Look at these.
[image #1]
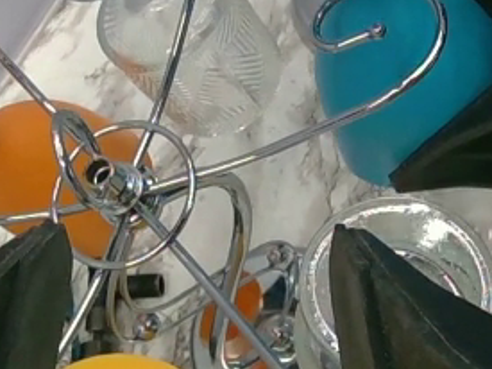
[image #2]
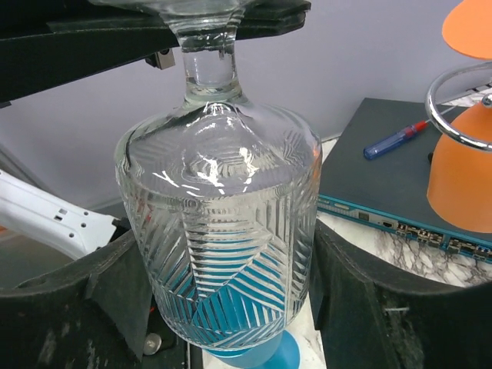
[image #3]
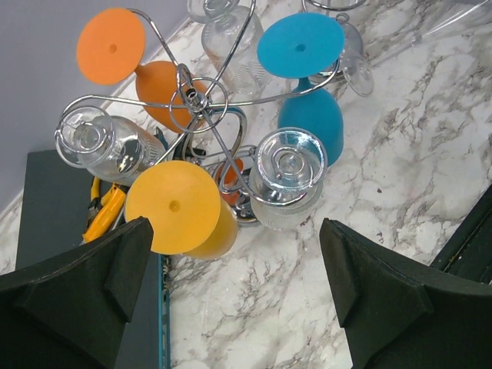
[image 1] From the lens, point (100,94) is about 26.4 inches away.
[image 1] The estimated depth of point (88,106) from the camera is 26.3 inches.
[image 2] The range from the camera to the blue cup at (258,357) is 10.4 inches.
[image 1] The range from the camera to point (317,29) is 11.1 inches.
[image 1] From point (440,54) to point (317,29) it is 2.0 inches.
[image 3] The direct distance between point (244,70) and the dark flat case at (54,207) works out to 18.6 inches.
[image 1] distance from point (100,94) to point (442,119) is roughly 17.6 inches
